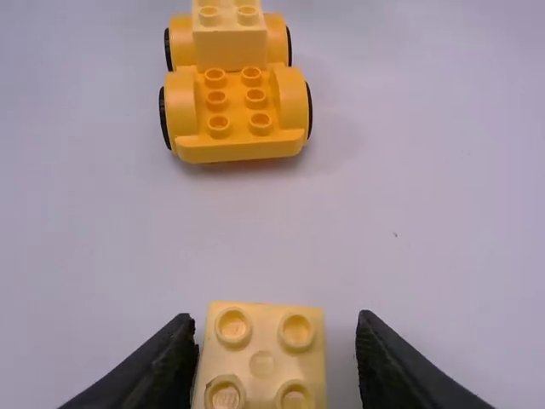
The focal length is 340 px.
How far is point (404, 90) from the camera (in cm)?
18.8
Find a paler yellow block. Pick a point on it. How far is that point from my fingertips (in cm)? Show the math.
Where the fingertips would meet: at (276, 331), depth ≈ 9.5 cm
Paler yellow block: at (261, 361), depth ≈ 8.4 cm
Forward = object depth - fingertip depth = 8.4 - 9.5 = -1.1 cm
Right of the fingertips ≈ -0.4 cm
Down from the fingertips ≈ 0.4 cm
Total distance = √(forward² + right² + down²) = √((-1.1)² + (-0.4)² + 0.4²) = 1.2 cm
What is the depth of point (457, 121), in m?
0.174
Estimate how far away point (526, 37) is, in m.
0.231
